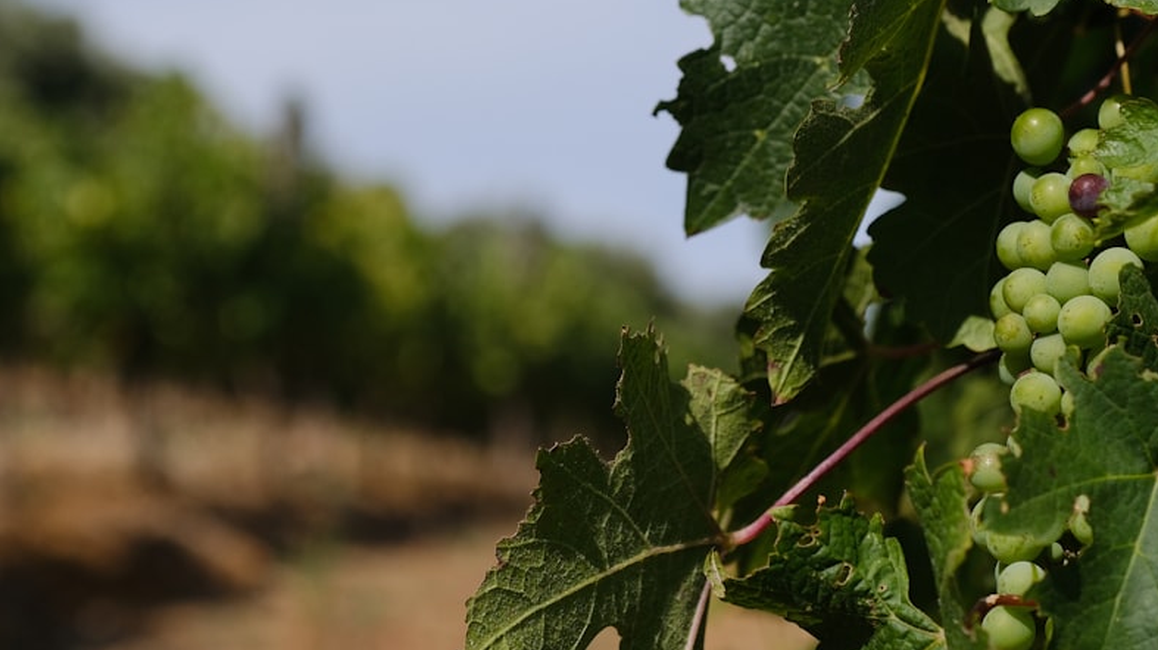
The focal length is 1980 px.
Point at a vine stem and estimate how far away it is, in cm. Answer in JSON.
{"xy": [858, 441], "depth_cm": 46.7}
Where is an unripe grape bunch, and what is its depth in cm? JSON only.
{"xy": [1052, 325], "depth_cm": 42.6}
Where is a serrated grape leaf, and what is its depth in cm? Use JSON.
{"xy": [892, 72], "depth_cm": 44.6}
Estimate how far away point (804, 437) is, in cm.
52.8
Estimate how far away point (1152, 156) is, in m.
0.386
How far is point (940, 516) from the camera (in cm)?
40.5
